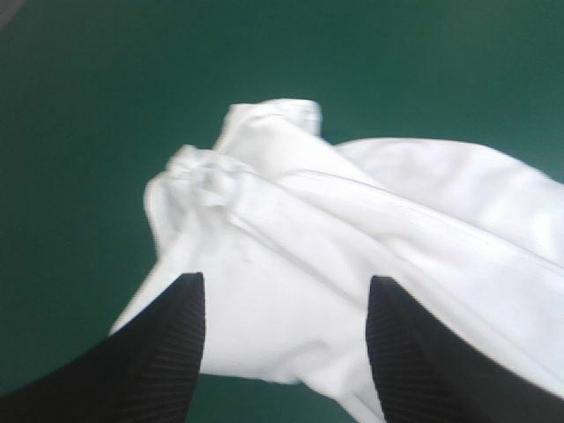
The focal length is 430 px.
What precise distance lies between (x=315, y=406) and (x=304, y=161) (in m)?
0.144

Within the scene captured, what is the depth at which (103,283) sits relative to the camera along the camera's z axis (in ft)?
1.135

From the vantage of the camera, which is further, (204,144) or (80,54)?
(80,54)

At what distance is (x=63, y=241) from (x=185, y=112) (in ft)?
0.505

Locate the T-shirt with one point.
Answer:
(352,256)

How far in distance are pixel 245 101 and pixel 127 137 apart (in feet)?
0.378

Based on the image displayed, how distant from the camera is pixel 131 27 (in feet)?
1.333

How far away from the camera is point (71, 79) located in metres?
0.424

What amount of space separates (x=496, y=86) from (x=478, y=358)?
0.700 feet

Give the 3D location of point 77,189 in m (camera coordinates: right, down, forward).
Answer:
(-0.179, -0.001, 0.384)

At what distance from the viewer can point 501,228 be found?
0.228 metres

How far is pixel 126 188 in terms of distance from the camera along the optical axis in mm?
360

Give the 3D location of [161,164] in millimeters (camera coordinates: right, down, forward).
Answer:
(-96, -21, 350)

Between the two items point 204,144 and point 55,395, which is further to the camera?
point 204,144

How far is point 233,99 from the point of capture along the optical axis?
1.098ft

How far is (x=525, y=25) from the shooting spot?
0.826 ft

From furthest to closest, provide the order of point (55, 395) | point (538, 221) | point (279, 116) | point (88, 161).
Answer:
point (88, 161)
point (279, 116)
point (538, 221)
point (55, 395)

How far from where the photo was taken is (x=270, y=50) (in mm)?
331
